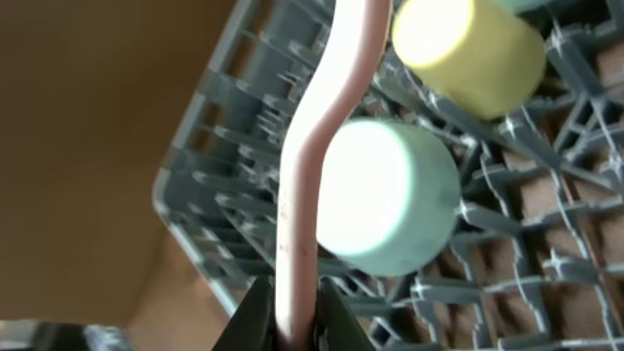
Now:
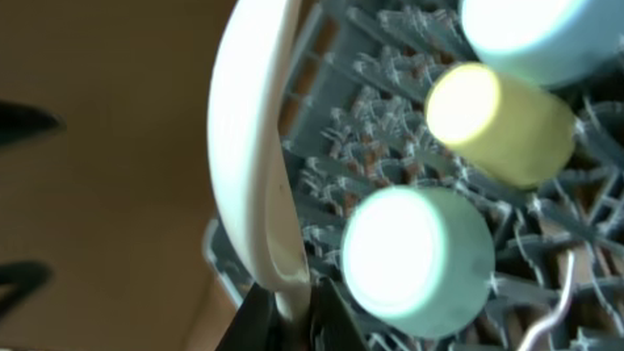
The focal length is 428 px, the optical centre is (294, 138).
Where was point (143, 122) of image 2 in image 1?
[81, 65]
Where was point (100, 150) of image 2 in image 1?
[32, 96]
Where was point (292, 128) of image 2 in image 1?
[248, 68]
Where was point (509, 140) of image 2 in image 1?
[481, 60]
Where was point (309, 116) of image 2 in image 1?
[266, 56]
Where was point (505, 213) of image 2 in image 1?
[470, 147]
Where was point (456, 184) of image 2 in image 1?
[420, 120]
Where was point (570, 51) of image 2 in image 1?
out of view
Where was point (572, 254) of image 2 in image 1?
[535, 184]
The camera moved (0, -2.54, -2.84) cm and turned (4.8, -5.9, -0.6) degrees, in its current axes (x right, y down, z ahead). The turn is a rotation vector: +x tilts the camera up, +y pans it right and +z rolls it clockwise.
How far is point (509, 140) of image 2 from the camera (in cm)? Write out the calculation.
Match in image 1: (481, 60)
Lens distortion: small
Without the rotation = (481, 60) rotated by (-4.8, 5.9, 0.6) degrees = (534, 96)
Parallax in y = 96 - 140 = -44 px
Pixels from centre = 96 - 138 = -42 px
Depth = (focal length * move down - pixels from centre * move ahead) / parallax = (428 * (-2.54) - (-42) * (-2.84)) / (-44) = (-1087.12 - 119.28) / (-44) = -1206.4 / (-44) = 27.4 cm
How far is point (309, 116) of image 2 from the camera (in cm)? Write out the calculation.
Match in image 1: (266, 56)
Lens distortion: small
Without the rotation = (266, 56) rotated by (-4.8, 5.9, 0.6) degrees = (311, 93)
Parallax in y = 93 - 116 = -23 px
Pixels from centre = 93 - 138 = -45 px
Depth = (focal length * move down - pixels from centre * move ahead) / parallax = (428 * (-2.54) - (-45) * (-2.84)) / (-23) = (-1087.12 - 127.8) / (-23) = -1214.92 / (-23) = 52.8 cm
